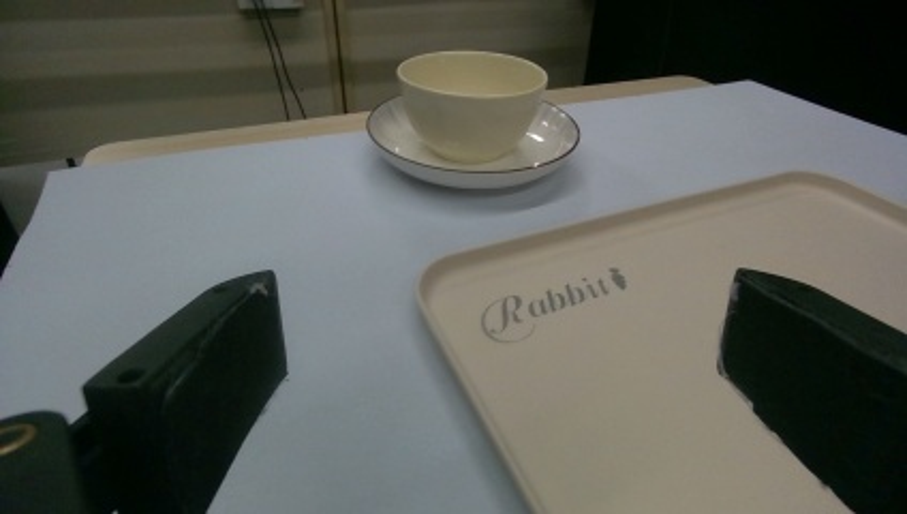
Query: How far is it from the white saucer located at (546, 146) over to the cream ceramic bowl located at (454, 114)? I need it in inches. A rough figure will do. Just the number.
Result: 4
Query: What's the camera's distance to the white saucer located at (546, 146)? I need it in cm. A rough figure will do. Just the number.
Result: 41
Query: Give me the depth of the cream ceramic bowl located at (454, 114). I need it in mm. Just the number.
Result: 340
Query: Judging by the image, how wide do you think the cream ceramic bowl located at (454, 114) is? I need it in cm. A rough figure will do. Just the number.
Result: 10
